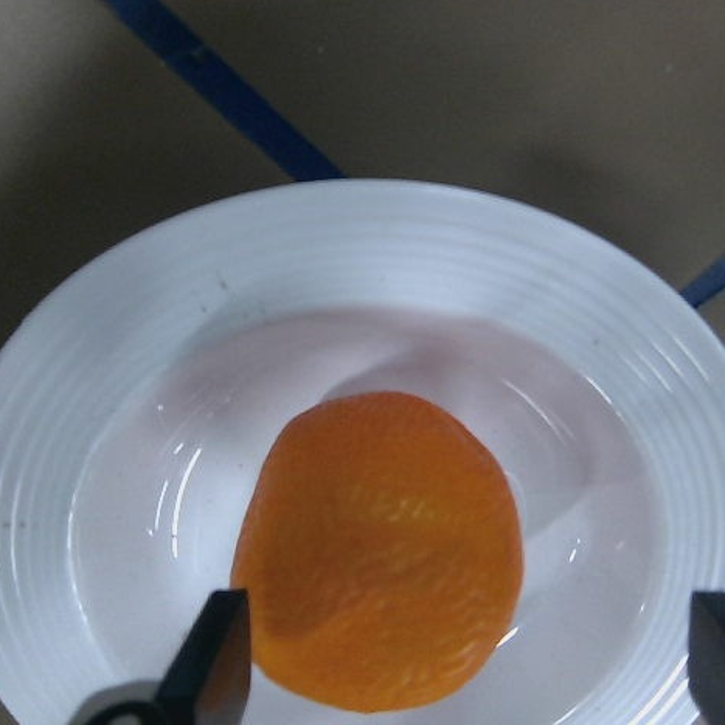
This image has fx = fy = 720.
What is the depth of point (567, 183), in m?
0.191
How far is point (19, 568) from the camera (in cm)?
19.1
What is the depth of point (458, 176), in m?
0.189
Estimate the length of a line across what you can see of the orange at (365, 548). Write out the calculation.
Real size ≈ 6.3 cm
Opposite edges: (248, 509), (516, 598)
Apparent size = √((516 − 248)² + (598 − 509)²) = 282 px
